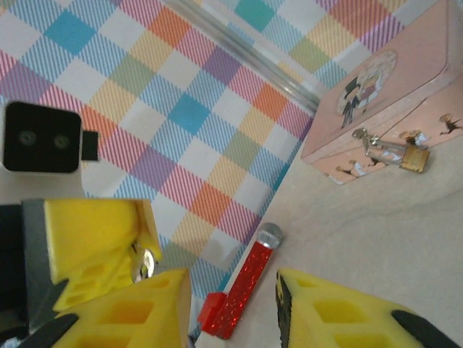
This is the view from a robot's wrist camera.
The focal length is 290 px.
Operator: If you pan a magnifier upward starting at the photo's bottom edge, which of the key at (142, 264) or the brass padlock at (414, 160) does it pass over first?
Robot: The key.
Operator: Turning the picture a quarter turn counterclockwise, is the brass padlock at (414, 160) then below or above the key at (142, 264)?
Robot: Above.
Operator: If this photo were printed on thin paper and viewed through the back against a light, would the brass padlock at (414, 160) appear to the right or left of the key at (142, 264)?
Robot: Left.
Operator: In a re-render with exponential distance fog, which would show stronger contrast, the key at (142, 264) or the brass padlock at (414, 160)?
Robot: The key.
